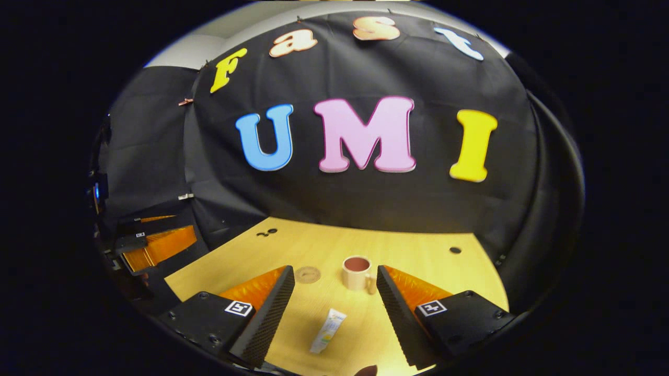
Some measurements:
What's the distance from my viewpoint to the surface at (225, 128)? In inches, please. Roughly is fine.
About 26 in

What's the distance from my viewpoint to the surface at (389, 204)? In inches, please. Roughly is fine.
About 26 in

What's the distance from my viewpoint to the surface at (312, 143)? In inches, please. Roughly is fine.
About 24 in

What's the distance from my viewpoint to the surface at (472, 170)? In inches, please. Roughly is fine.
About 20 in

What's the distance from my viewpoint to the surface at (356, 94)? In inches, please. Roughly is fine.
About 20 in

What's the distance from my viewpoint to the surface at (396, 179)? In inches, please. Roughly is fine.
About 24 in

